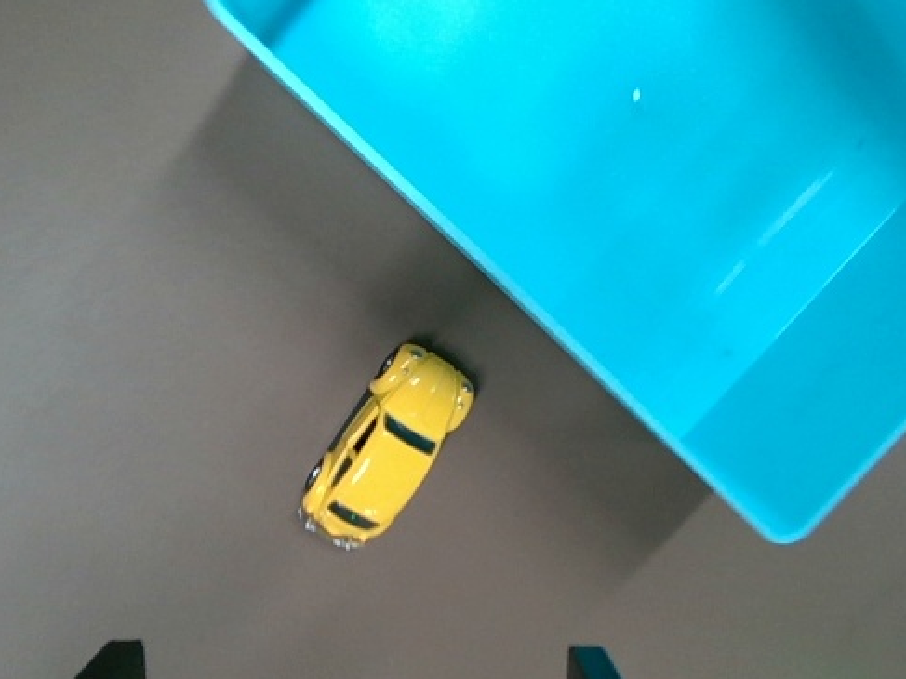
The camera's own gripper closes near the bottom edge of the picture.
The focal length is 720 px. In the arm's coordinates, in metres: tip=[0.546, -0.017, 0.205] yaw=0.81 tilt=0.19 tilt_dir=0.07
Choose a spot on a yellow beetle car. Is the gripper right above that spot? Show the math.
Yellow beetle car: at (382, 452)
Going straight down, the gripper lands at: (326, 421)
Gap right in the picture ≈ 0.025 m
Gap up in the picture ≈ -0.008 m
Picture right, in the arm's axes = (cos(yaw), sin(yaw)) = (cos(0.81), sin(0.81)) = (0.689, 0.724)
Picture up, in the arm's axes = (-sin(yaw), cos(yaw)) = (-0.724, 0.689)
Move = gap right * picture right + gap up * picture up = 0.025 * (0.689, 0.724) + (-0.008) * (-0.724, 0.689) = (0.023, 0.013) m
Goal = tip + move = (0.546, -0.017) + (0.023, 0.013) = (0.569, -0.004) m
Length of the move = sqrt(0.023^2 + 0.013^2) = 0.026 m
Lined up (within 0.02 m)? 0.026 >= 0.02, so no
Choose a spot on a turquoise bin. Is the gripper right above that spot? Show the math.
Turquoise bin: at (722, 160)
Going straight down, the gripper lands at: (326, 421)
Gap right in the picture ≈ 0.206 m
Gap up in the picture ≈ 0.126 m
Picture right, in the arm's axes = (cos(yaw), sin(yaw)) = (cos(0.81), sin(0.81)) = (0.689, 0.724)
Picture up, in the arm's axes = (-sin(yaw), cos(yaw)) = (-0.724, 0.689)
Move = gap right * picture right + gap up * picture up = 0.206 * (0.689, 0.724) + 0.126 * (-0.724, 0.689) = (0.051, 0.236) m
Goal = tip + move = (0.546, -0.017) + (0.051, 0.236) = (0.597, 0.219) m
Length of the move = sqrt(0.051^2 + 0.236^2) = 0.241 m
Lined up (within 0.02 m)? 0.241 >= 0.02, so no
